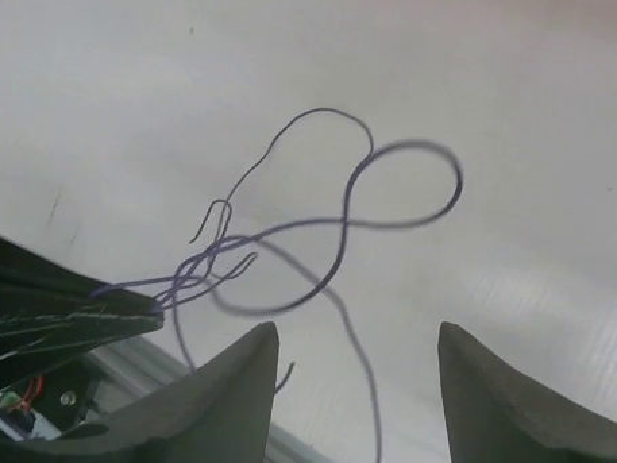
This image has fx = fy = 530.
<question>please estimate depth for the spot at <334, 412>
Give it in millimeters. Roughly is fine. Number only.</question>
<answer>396</answer>
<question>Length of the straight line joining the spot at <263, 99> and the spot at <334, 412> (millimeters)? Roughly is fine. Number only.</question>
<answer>267</answer>
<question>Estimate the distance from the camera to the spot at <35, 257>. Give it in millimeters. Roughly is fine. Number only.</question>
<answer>207</answer>
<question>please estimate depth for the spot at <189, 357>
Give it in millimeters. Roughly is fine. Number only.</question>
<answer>463</answer>
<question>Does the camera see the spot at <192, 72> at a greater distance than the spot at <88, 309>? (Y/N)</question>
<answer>Y.</answer>
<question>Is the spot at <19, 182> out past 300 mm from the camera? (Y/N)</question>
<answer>Y.</answer>
